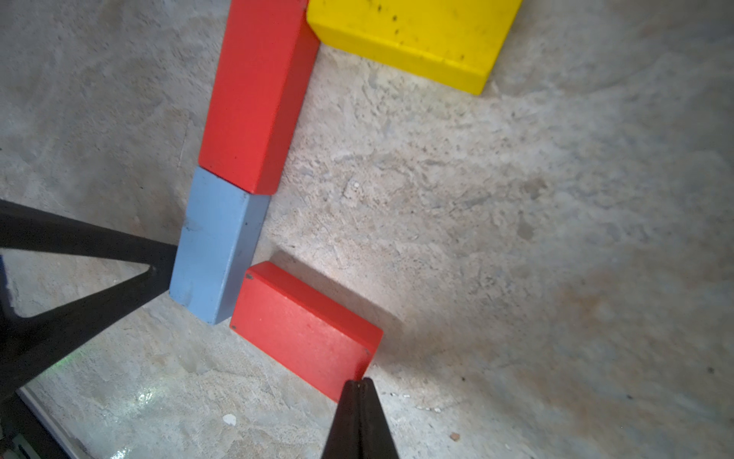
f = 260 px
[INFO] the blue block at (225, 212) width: 3.2 centimeters.
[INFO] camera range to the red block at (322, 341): 9.8 centimeters.
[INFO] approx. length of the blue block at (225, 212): 6.0 centimeters.
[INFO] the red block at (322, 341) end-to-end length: 5.8 centimeters.
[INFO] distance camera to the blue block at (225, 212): 10.5 centimeters.
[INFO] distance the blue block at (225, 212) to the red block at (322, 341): 6.2 centimeters.
